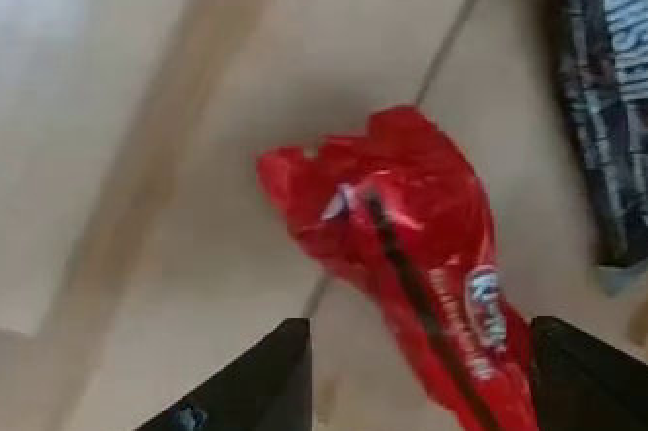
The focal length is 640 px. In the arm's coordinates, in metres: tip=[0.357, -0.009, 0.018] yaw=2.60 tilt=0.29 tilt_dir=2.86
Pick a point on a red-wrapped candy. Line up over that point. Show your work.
Red-wrapped candy: pixel (410, 277)
Spot straight below the gripper: (429, 342)
Offset right in the picture: about -0.003 m
Offset up in the picture: about 0.012 m
Picture right, in the arm's axes = (cos(yaw), sin(yaw)) = (cos(2.60), sin(2.60)) = (-0.857, 0.516)
Picture up, in the arm's axes = (-sin(yaw), cos(yaw)) = (-0.516, -0.857)
Move = offset right * picture right + offset up * picture up = -0.003 * (-0.857, 0.516) + 0.012 * (-0.516, -0.857) = (-0.004, -0.012) m
New position = tip + move = (0.357, -0.009) + (-0.004, -0.012) = (0.353, -0.021) m
Length of the move = sqrt((-0.004)^2 + (-0.012)^2) = 0.013 m
Lined up already (within 0.02 m)? 0.013 < 0.02, so yes
